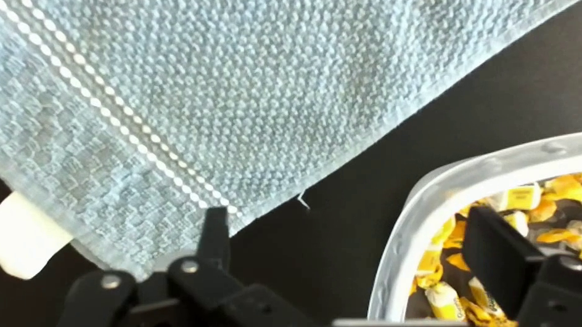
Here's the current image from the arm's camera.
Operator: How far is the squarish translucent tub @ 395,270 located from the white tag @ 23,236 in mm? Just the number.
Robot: 176
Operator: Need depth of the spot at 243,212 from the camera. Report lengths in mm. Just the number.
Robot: 221
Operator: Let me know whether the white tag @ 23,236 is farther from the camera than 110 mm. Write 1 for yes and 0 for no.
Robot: 1
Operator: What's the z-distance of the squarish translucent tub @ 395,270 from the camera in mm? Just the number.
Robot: 193
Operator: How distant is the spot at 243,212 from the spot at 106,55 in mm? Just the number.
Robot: 94
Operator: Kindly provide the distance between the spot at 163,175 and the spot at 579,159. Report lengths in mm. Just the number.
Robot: 171
